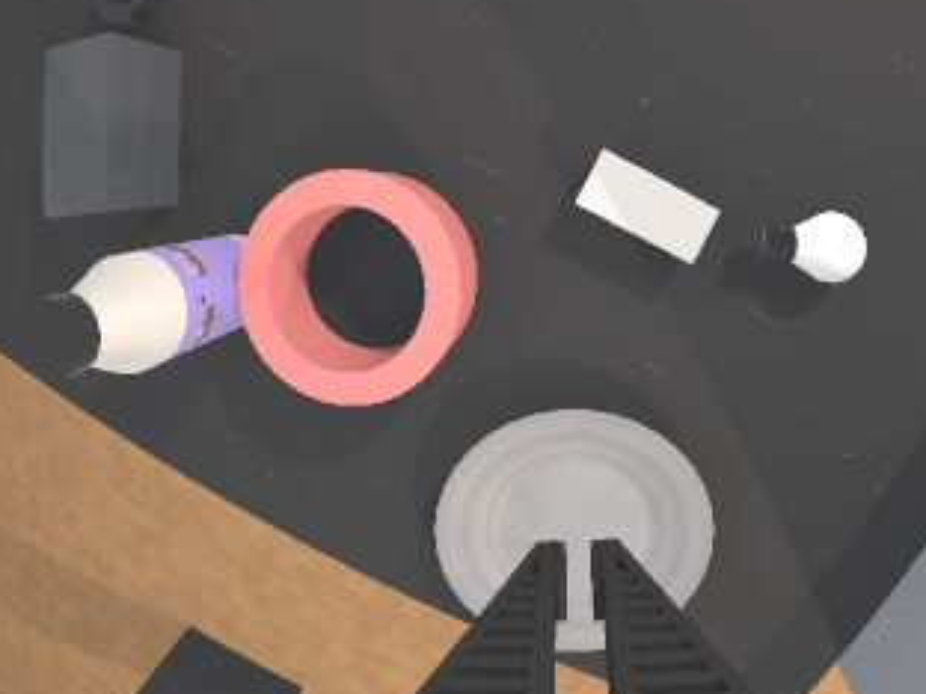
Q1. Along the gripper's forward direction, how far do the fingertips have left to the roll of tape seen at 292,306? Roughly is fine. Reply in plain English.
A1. About 0.19 meters along the axis.

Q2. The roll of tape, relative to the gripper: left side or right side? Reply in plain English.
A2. Left, I think.

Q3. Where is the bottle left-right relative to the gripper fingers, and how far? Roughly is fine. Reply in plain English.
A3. For the bottle: 0.16 meters left.

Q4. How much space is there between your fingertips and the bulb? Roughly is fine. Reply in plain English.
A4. Close to 0.22 meters.

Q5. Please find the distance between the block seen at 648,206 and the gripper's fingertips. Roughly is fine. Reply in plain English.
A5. Around 0.20 meters, I'd say.

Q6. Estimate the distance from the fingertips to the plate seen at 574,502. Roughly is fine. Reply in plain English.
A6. I estimate 0.23 meters.

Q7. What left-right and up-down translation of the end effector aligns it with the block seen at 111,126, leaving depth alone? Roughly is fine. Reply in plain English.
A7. You'd go 0.22 meters left and 0.12 meters up.

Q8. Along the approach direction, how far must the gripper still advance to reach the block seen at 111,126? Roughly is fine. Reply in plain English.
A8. Still 0.15 meters.

